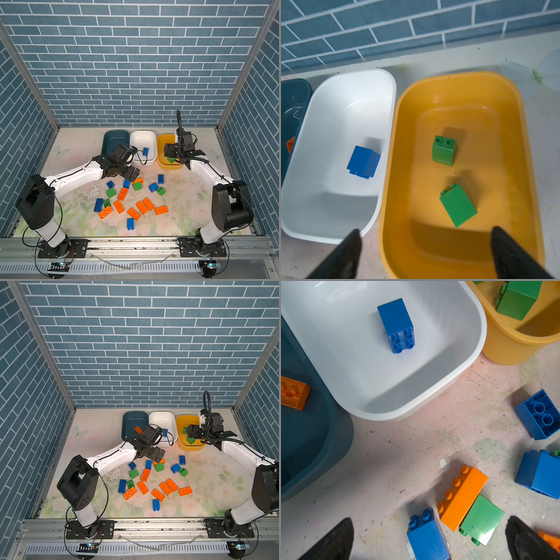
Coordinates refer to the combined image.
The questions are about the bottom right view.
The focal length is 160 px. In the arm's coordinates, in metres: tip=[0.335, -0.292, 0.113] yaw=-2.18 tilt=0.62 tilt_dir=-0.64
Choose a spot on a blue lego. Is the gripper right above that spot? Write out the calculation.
Blue lego: at (427, 536)
Going straight down, the gripper lands at: (426, 488)
Error right in the image ≈ -0.001 m
Error up in the image ≈ -0.039 m
Image right, in the arm's axes = (cos(yaw), sin(yaw)) = (cos(-2.18), sin(-2.18)) = (-0.572, -0.820)
Image up, in the arm's axes = (-sin(yaw), cos(yaw)) = (0.820, -0.572)
Move = error right · image right + error up · image up = -0.001 · (-0.572, -0.820) + (-0.039) · (0.820, -0.572) = (-0.031, 0.023) m
Goal = tip + move = (0.335, -0.292) + (-0.031, 0.023) = (0.304, -0.269) m
Distance to move = √((-0.031)² + 0.023²) = 0.039 m
Lined up (within 0.02 m)? 0.039 ≥ 0.02, so no
